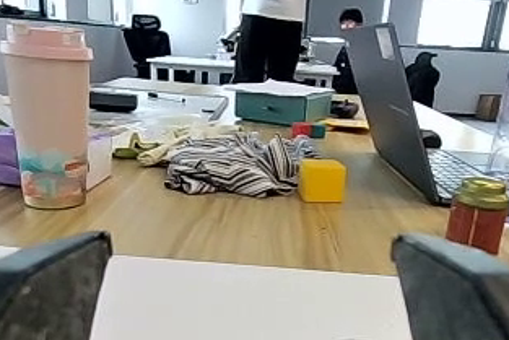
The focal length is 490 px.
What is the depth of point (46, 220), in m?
0.489
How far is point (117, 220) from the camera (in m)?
0.501
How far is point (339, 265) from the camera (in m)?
0.431
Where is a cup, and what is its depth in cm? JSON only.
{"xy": [49, 113], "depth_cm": 50.0}
